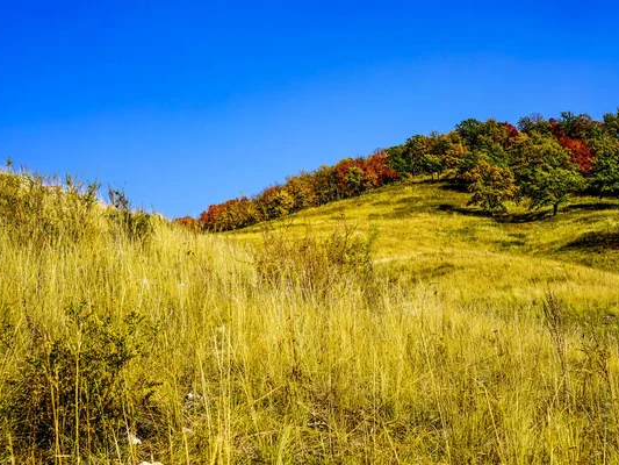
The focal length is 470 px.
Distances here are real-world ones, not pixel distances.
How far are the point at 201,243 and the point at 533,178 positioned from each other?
5590 cm

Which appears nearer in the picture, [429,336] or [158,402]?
[158,402]

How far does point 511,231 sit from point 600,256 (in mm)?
16072

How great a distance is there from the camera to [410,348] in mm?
3932

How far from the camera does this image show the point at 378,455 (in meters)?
2.14

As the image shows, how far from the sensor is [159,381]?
2.57 m

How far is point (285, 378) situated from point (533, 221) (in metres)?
55.7

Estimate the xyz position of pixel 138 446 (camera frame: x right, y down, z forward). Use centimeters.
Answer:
(-79, 99, 217)

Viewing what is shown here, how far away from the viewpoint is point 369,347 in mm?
3733

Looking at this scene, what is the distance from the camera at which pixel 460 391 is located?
9.69 ft

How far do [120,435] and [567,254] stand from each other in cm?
4176

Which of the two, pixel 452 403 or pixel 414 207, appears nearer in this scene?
pixel 452 403

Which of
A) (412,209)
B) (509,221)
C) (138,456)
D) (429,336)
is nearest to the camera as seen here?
(138,456)

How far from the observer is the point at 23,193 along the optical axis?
6786 millimetres

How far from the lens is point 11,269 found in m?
3.86

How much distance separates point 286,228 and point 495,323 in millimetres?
3099

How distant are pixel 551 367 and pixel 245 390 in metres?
2.55

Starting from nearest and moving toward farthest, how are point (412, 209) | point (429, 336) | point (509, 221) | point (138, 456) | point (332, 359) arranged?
point (138, 456)
point (332, 359)
point (429, 336)
point (509, 221)
point (412, 209)

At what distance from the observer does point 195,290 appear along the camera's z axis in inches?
184

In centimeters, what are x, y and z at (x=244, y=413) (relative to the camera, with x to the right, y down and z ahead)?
(-35, 98, 255)

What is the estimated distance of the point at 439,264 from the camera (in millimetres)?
30233

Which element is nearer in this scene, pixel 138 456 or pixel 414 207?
pixel 138 456

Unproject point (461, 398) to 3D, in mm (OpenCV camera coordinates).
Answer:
(957, 1040, 2925)
